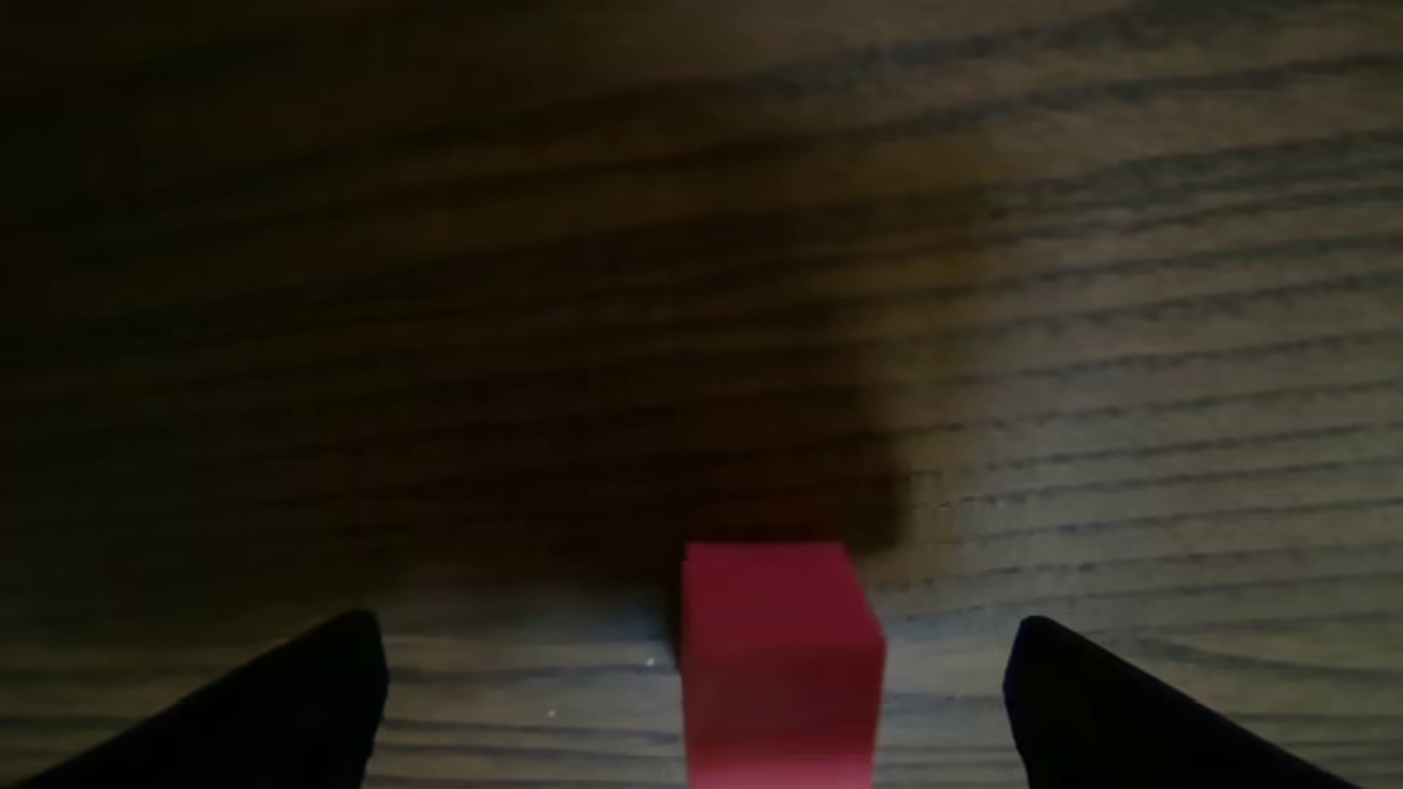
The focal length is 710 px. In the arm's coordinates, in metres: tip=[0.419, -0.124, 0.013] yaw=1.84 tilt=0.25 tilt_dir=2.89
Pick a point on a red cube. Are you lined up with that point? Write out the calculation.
Red cube: at (779, 658)
Going straight down, the gripper lands at: (687, 659)
Error right in the image ≈ 0.012 m
Error up in the image ≈ 0.004 m
Image right, in the arm's axes = (cos(yaw), sin(yaw)) = (cos(1.84), sin(1.84)) = (-0.266, 0.964)
Image up, in the arm's axes = (-sin(yaw), cos(yaw)) = (-0.964, -0.266)
Move = error right * image right + error up * image up = 0.012 * (-0.266, 0.964) + 0.004 * (-0.964, -0.266) = (-0.007, 0.011) m
Goal = tip + move = (0.419, -0.124) + (-0.007, 0.011) = (0.412, -0.113) m
Length of the move = sqrt((-0.007)^2 + 0.011^2) = 0.013 m
Lined up (within 0.02 m)? 0.013 < 0.02, so yes
